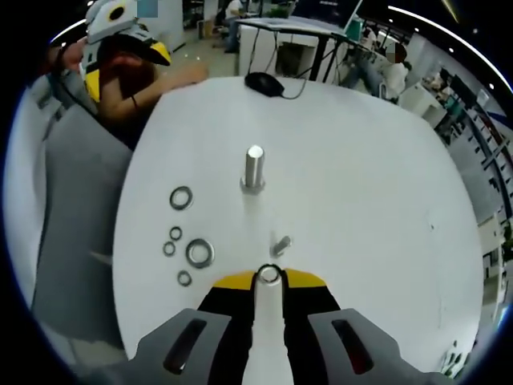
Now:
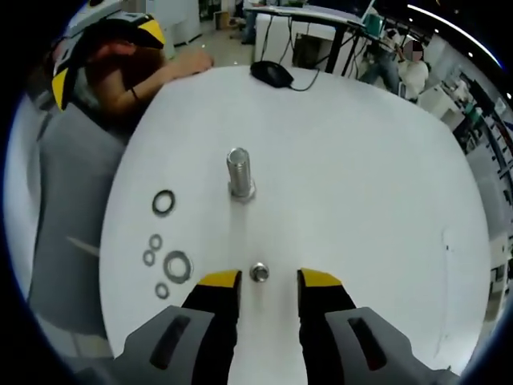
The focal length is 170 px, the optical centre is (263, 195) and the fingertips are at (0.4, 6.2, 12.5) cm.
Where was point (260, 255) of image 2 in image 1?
[273, 239]
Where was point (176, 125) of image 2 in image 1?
[183, 130]
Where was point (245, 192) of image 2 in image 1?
[258, 183]
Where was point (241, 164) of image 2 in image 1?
[258, 157]
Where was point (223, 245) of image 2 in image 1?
[240, 231]
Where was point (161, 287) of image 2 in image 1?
[182, 275]
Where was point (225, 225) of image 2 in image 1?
[240, 215]
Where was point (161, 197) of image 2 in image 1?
[178, 193]
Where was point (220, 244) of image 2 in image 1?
[238, 230]
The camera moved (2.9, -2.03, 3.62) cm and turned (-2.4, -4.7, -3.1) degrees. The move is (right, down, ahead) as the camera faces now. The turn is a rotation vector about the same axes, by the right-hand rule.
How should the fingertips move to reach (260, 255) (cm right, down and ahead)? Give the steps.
Match in image 1: (273, 239)
Lens distortion: small
Without the rotation = (273, 239) rotated by (2.4, 4.7, 3.1) degrees = (285, 233)
Shift in x = 285 - 260 = 25 px
Pixels from centre = 285 - 263 = 22 px
Depth = (focal length * move right - pixels from centre * move ahead) / shift = (170 * 2.9 - 22 * 3.62) / 25 = (493 - 79.64) / 25 = 413.36 / 25 = 16.5 cm
Right of the camera: about -0.2 cm
Down from the camera: about 6.1 cm
Offset = (right, down, depth) - fingertips = (-0.2, 6.1, 16.5) - (0.4, 6.2, 12.5) = (-0.6, -0.1, 4.0) cm
Between the fingers? no
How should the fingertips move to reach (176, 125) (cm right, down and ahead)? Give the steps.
Match in image 1: (183, 130)
Lens distortion: too large to triangulate
Depth: about 24.3 cm
Right of the camera: about -14.6 cm
Down from the camera: about -11.8 cm
Offset = (right, down, depth) - fingertips = (-14.6, -11.8, 24.3) - (0.4, 6.2, 12.5) = (-15.0, -18.0, 11.8) cm
Between the fingers? no
